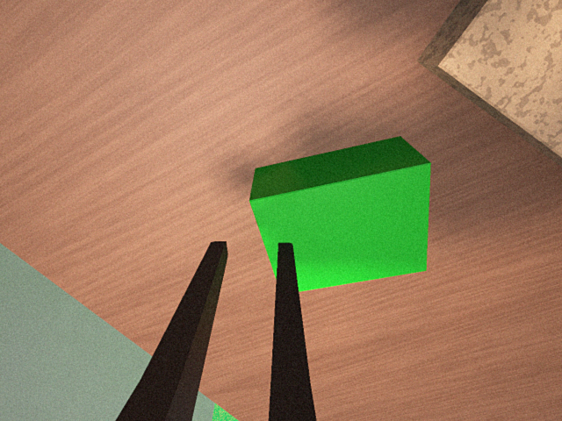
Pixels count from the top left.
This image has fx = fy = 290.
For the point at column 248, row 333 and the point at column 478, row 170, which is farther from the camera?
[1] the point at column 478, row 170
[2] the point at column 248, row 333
[2]
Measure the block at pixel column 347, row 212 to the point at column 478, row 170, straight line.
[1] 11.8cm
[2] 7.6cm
[2]
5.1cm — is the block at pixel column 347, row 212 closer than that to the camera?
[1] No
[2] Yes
[1]
